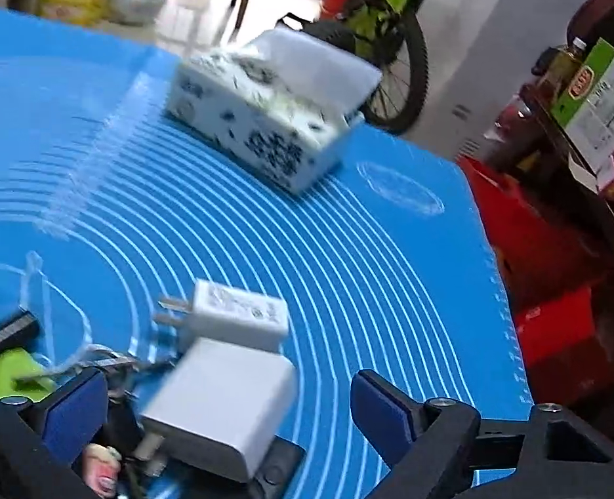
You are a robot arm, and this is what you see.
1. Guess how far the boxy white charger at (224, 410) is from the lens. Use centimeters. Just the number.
17.9
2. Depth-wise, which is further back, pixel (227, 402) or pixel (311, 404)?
pixel (311, 404)
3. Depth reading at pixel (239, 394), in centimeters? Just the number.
18.5
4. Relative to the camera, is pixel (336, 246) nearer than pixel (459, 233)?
yes
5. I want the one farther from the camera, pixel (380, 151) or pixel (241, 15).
pixel (241, 15)
